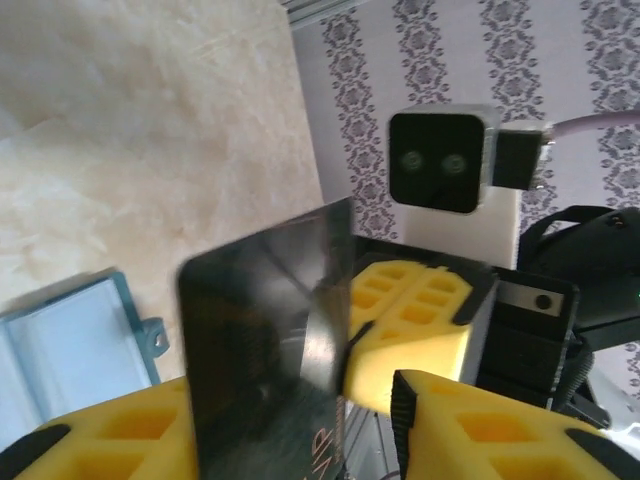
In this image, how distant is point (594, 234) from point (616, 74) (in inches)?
21.00

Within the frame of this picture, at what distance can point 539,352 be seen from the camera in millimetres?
154

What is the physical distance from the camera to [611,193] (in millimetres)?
595

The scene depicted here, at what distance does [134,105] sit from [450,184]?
28.1cm

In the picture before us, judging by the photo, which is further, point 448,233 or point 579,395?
point 579,395

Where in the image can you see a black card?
[265,340]

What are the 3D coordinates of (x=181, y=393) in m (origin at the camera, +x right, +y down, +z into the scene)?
(-0.025, 0.029, 0.075)

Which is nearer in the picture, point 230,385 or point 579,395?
point 230,385

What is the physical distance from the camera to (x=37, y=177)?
0.805 ft

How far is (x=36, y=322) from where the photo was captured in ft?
0.74

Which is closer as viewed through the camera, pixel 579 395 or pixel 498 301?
pixel 498 301

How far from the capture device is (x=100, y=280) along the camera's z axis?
10.62 inches

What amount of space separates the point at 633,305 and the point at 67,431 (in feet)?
0.80

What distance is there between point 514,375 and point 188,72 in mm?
395

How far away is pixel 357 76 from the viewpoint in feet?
2.36

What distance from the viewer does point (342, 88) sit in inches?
28.79

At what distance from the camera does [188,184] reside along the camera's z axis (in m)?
0.38

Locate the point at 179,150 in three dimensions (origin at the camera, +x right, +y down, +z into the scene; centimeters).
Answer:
(-12.7, -8.8, 37.3)
